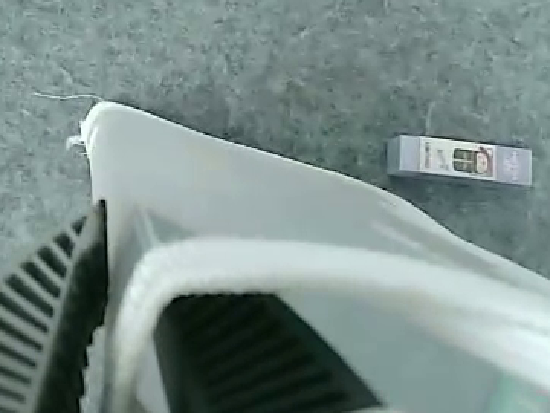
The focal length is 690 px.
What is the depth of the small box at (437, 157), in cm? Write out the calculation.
Physical size: about 6.8 cm
Edges: (386, 154), (531, 165)
Size in pixels = sqrt((531 - 386)^2 + (165 - 154)^2) = 145 px
Distance = focal length * physical size / size in pixels = 690 * 6.8 / 145 = 32.4 cm
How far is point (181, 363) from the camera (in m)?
0.098
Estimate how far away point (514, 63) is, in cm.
35.0
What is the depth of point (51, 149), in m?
0.319
